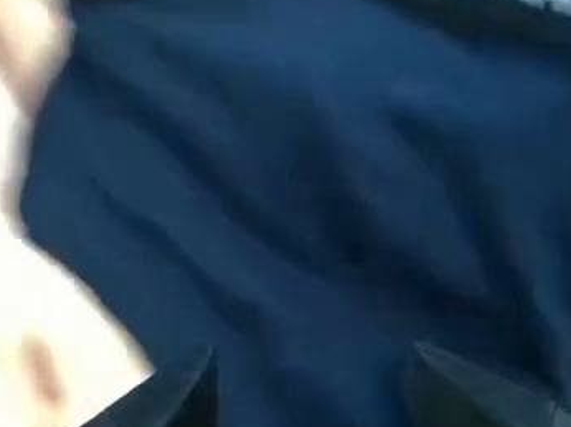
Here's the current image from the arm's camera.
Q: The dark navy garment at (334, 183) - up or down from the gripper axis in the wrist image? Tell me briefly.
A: Up in the wrist-cam view.
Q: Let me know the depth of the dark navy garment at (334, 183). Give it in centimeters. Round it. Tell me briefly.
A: Close to 16 centimetres.
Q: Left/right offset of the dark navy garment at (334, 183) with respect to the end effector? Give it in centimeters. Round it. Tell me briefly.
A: 1 centimetre to the right, roughly.
